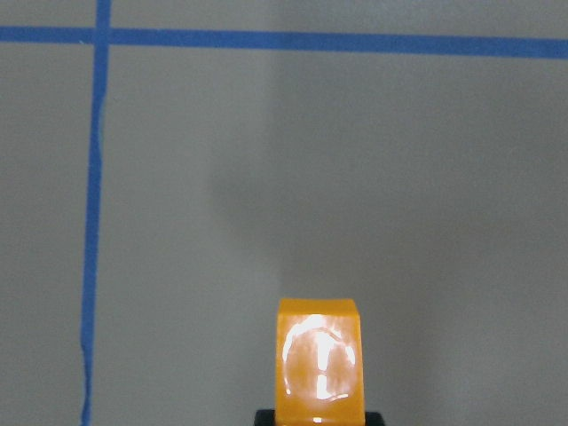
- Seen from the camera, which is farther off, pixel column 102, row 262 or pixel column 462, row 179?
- Pixel column 102, row 262.
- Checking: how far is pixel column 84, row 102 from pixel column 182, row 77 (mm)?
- 67 millimeters.
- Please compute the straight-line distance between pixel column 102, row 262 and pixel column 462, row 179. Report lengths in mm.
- 223 millimeters.
